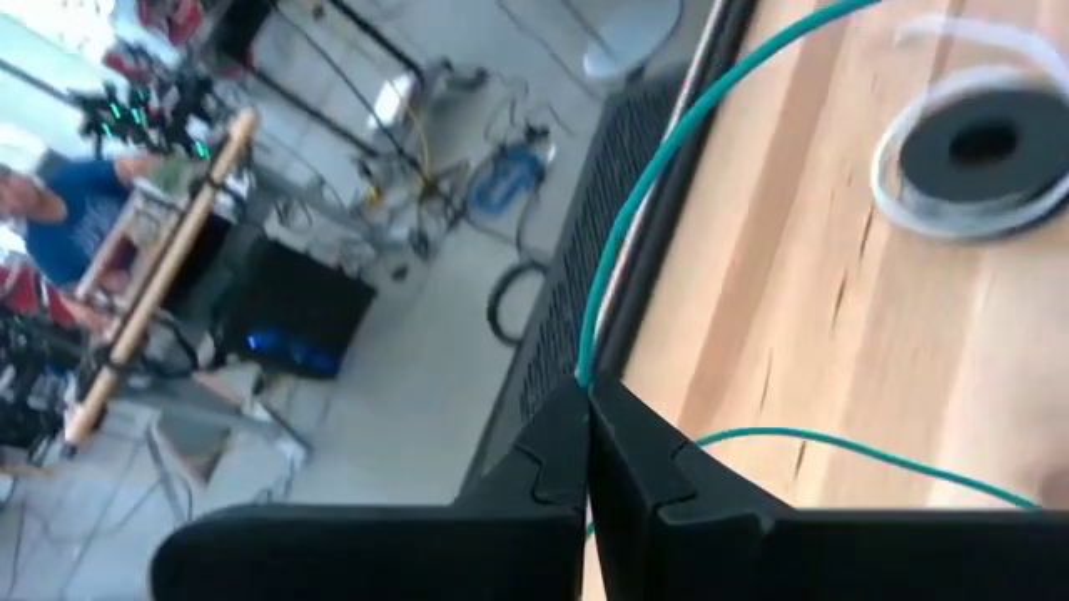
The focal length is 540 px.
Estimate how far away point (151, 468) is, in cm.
341.6
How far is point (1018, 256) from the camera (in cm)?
25.2
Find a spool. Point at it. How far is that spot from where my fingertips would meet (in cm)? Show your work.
Where the fingertips would meet: pixel (589, 400), depth ~ 11.0 cm
Spool: pixel (986, 149), depth ~ 25.6 cm
Forward = object depth - fingertip depth = 25.6 - 11.0 = 14.6 cm
Right of the fingertips ~ 20.4 cm
Down from the fingertips ~ -9.4 cm
Total distance = sqrt(forward**2 + right**2 + down**2) = sqrt(14.6**2 + 20.4**2 + (-9.4)**2) = 26.8 cm
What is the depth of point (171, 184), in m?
1.962
